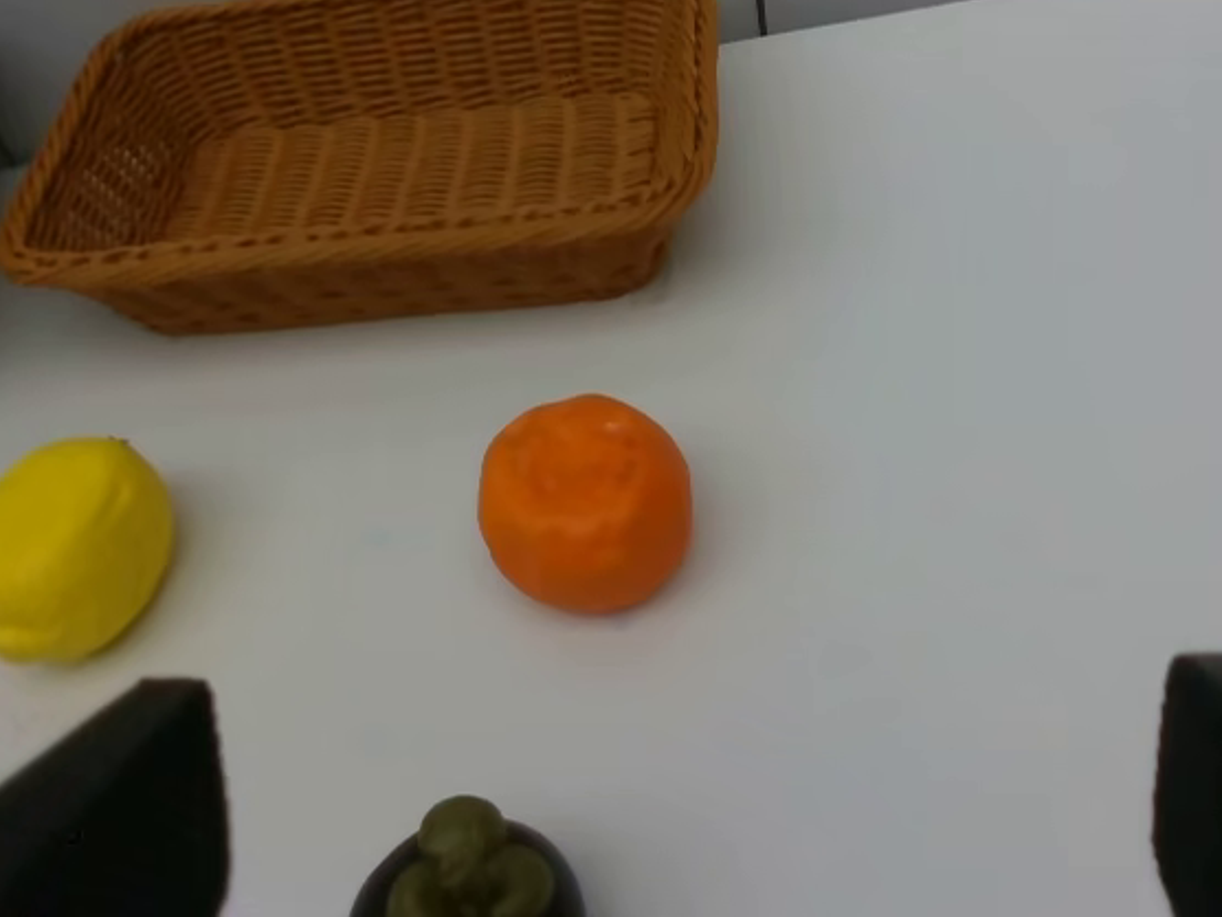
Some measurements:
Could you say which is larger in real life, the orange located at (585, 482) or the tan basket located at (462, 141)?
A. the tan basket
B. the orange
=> A
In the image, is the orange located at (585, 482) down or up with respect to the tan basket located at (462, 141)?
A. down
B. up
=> A
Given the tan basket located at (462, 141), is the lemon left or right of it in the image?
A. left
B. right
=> A
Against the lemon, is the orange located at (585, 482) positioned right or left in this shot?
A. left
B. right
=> B
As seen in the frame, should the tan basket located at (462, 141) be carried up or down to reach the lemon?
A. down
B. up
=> A
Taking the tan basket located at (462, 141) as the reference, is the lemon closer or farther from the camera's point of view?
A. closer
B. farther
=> A
